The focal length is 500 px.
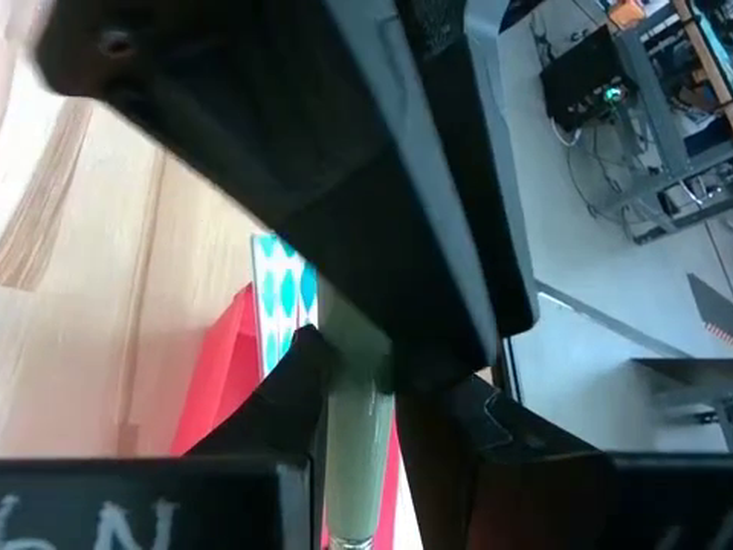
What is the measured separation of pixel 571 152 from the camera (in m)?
3.239

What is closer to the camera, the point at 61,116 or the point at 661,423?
the point at 61,116

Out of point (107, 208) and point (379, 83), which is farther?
point (107, 208)

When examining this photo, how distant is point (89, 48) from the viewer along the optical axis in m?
0.063

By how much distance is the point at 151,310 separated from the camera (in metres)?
0.303

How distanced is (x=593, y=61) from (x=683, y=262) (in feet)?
5.517

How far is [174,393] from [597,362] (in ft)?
8.227

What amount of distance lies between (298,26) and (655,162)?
4198 millimetres

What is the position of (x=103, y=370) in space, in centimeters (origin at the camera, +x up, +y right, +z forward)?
(-5.5, -15.1, 27.2)

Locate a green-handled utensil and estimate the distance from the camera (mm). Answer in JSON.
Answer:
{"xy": [351, 448], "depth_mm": 109}

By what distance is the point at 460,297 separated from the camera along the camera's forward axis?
72mm

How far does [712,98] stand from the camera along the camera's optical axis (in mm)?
2994

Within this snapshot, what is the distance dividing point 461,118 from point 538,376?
2.172 m

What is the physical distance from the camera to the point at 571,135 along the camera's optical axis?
327.5 centimetres

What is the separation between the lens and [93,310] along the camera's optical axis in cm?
28.0

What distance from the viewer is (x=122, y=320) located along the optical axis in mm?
289

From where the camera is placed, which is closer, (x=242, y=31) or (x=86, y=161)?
(x=242, y=31)

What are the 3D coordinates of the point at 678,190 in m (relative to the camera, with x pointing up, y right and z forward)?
(0.563, 2.059, 3.460)
